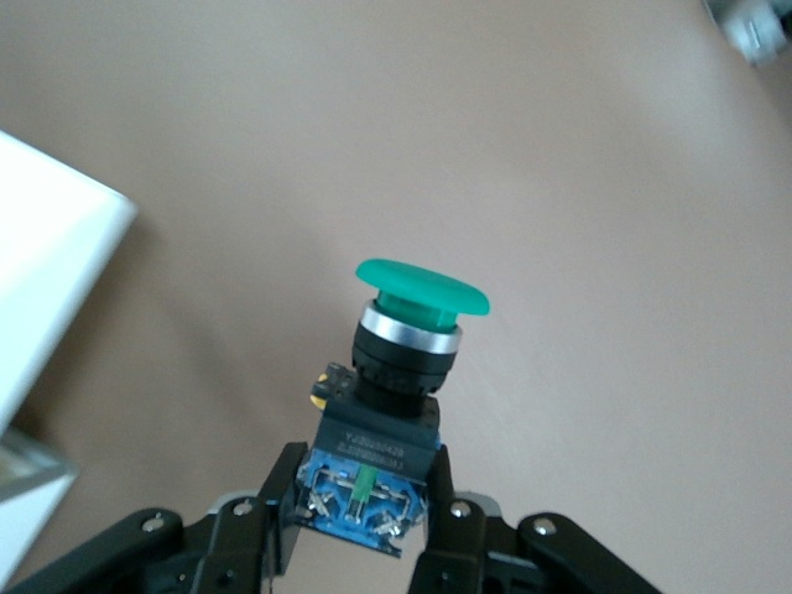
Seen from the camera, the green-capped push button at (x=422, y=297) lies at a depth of 4.9 inches.
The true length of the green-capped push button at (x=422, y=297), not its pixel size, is 1.3 inches.
